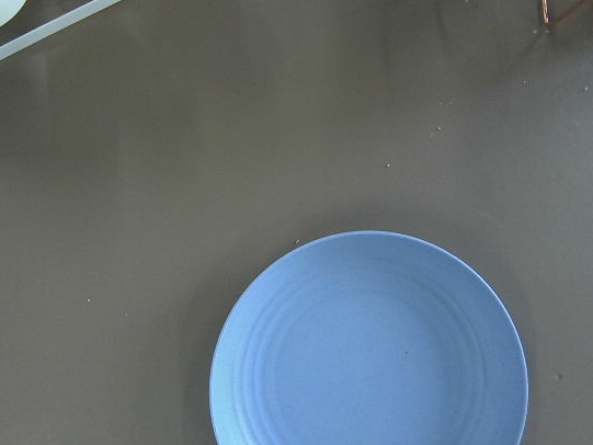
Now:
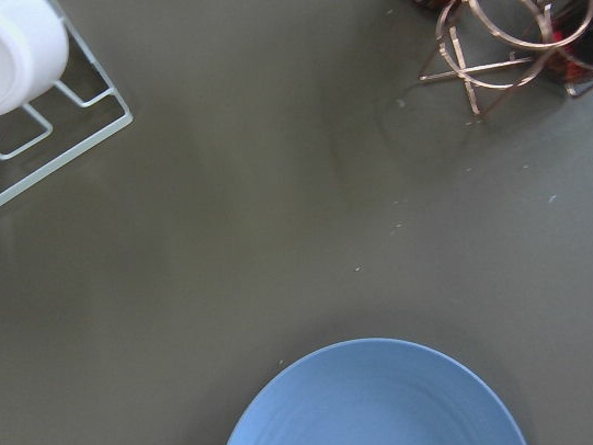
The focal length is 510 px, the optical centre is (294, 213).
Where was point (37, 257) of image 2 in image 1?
[68, 100]
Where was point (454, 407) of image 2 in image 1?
[459, 313]
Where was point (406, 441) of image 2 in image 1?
[405, 337]
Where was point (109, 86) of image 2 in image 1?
out of view
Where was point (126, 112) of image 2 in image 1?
out of view
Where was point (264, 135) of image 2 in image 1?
[315, 9]
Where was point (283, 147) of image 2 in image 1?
[332, 25]
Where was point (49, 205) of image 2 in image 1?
[85, 49]
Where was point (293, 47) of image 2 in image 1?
out of view
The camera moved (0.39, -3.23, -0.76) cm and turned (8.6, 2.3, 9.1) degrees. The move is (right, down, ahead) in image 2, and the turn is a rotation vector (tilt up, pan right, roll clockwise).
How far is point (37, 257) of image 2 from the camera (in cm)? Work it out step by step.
Same point in image 1: (68, 100)
Lens distortion: small
Corrected for the turn = (68, 100) rotated by (-8.6, -2.3, -9.1) degrees = (38, 215)
Disparity in y = 215 - 257 = -42 px
Pixels from centre = 215 - 213 = 2 px
Depth = (focal length * move down - pixels from centre * move ahead) / disparity = (510 * (-3.23) - 2 * (-0.76)) / (-42) = (-1647.3 - (-1.52)) / (-42) = -1645.78 / (-42) = 39.2 cm
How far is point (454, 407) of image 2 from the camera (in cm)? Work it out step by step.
Same point in image 1: (459, 313)
Lens distortion: small
Corrected for the turn = (459, 313) rotated by (-8.6, -2.3, -9.1) degrees = (463, 366)
Disparity in y = 366 - 407 = -41 px
Pixels from centre = 366 - 213 = 153 px
Depth = (focal length * move down - pixels from centre * move ahead) / disparity = (510 * (-3.23) - 153 * (-0.76)) / (-41) = (-1647.3 - (-116.28)) / (-41) = -1531.02 / (-41) = 37.3 cm
